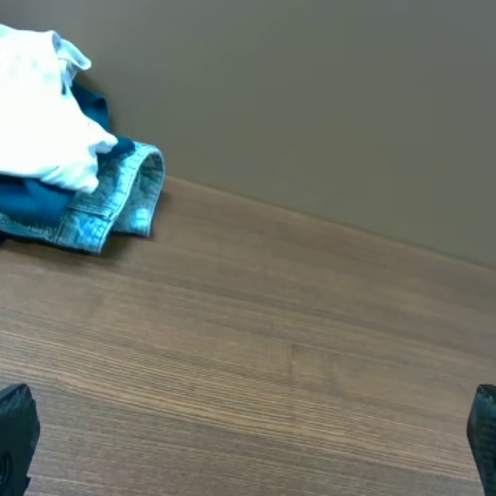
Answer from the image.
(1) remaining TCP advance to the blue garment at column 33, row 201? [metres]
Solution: About 0.272 metres
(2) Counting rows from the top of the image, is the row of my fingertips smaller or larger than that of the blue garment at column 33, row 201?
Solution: Larger
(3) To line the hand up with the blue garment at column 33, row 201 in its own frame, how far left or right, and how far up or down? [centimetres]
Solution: Left 18.3 centimetres and down 5.3 centimetres
